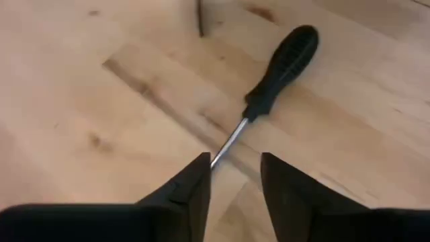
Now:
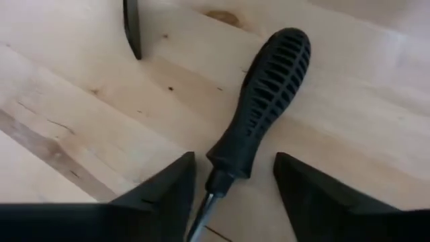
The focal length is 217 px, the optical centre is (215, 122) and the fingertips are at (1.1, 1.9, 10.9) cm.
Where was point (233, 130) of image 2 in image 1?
[263, 82]
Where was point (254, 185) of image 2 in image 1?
[272, 123]
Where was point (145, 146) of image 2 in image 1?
[204, 93]
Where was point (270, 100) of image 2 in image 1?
[287, 67]
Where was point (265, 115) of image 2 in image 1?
[283, 77]
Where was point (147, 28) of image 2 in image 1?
[207, 16]
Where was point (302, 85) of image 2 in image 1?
[312, 63]
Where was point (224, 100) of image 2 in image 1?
[256, 69]
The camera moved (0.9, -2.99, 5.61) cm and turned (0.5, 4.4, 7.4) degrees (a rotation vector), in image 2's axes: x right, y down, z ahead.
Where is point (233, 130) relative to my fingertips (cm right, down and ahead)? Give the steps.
Same point in image 1: (263, 82)
Lens distortion: small
Corrected for the turn = (263, 82) rotated by (-0.5, -4.4, -7.4) degrees = (240, 80)
Disparity in y = 80 - 130 = -50 px
Pixels from centre = 80 - 122 = -42 px
Depth = (focal length * move down - pixels from centre * move ahead) / disparity = (217 * (-2.99) - (-42) * 5.61) / (-50) = (-648.83 - (-235.62)) / (-50) = -413.21 / (-50) = 8.3 cm
Right of the camera = (x - centre x) * depth / focal length = (233 - 215) * 8.3 / 217 = 0.7 cm
Down from the camera = (y - centre y) * depth / focal length = (130 - 122) * 8.3 / 217 = 0.3 cm
Offset = (right, down, depth) - fingertips = (0.7, 0.3, 8.3) - (1.1, 1.9, 10.9) = (-0.4, -1.6, -2.6) cm
Between the fingers? no
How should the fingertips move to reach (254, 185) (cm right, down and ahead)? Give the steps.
Same point in image 1: (272, 123)
Lens distortion: small
Corrected for the turn = (272, 123) rotated by (-0.5, -4.4, -7.4) degrees = (254, 119)
Disparity in y = 119 - 185 = -66 px
Pixels from centre = 119 - 122 = -3 px
Depth = (focal length * move down - pixels from centre * move ahead) / disparity = (217 * (-2.99) - (-3) * 5.61) / (-66) = (-648.83 - (-16.83)) / (-66) = -632 / (-66) = 9.6 cm
Right of the camera = (x - centre x) * depth / focal length = (254 - 215) * 9.6 / 217 = 1.7 cm
Down from the camera = (y - centre y) * depth / focal length = (185 - 122) * 9.6 / 217 = 2.8 cm
Offset = (right, down, depth) - fingertips = (1.7, 2.8, 9.6) - (1.1, 1.9, 10.9) = (0.6, 0.9, -1.3) cm
Between the fingers? yes
